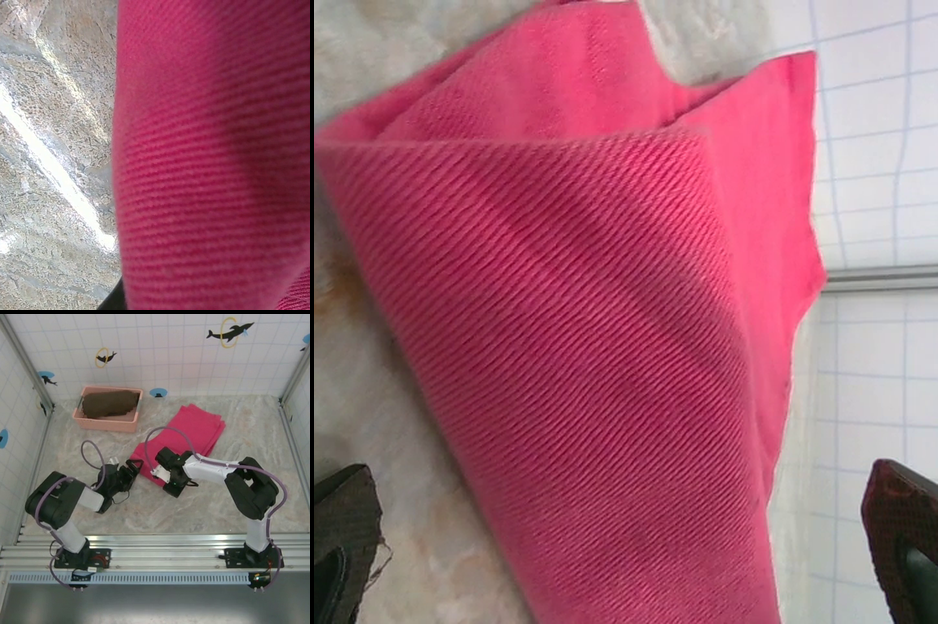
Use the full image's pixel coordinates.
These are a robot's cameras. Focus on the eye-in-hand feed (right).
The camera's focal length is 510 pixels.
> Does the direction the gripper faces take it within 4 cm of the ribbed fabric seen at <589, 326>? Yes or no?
Yes.
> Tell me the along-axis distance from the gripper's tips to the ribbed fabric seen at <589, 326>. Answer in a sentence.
In the gripper's forward direction, the gap from the tips to the ribbed fabric seen at <589, 326> measures 0.6 in.
